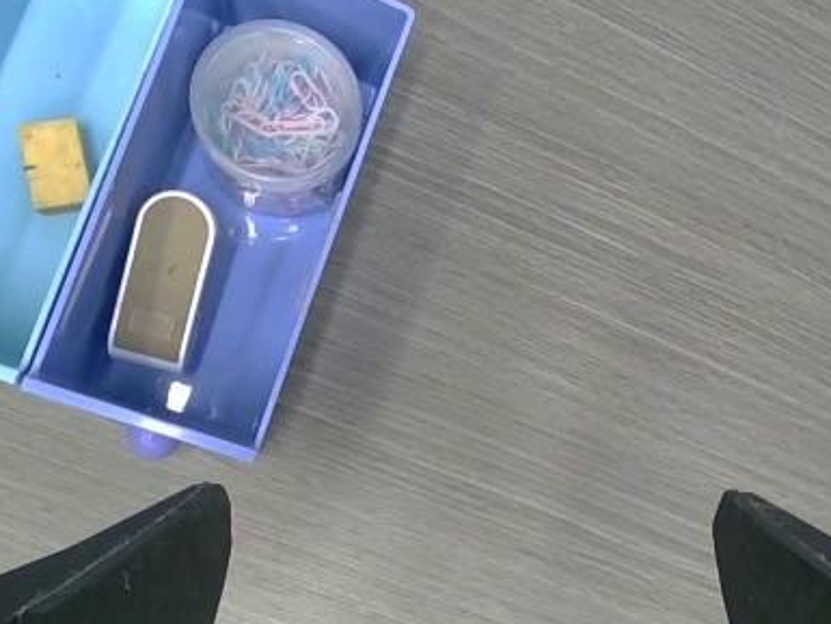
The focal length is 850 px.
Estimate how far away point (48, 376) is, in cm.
27.1
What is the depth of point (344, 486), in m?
0.353
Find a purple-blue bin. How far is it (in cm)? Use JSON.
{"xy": [212, 407], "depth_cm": 34.2}
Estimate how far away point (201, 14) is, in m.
0.295
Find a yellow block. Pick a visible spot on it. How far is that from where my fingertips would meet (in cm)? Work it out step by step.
Where the fingertips would meet: pixel (466, 507), depth ≈ 14.9 cm
Yellow block: pixel (55, 156), depth ≈ 31.9 cm
Ahead = object depth − fingertip depth = 31.9 − 14.9 = 17.0 cm
Right of the fingertips ≈ -16.0 cm
Down from the fingertips ≈ -11.3 cm
Total distance = √(ahead² + right² + down²) = √(17.0² + (-16.0)² + (-11.3)²) = 25.9 cm
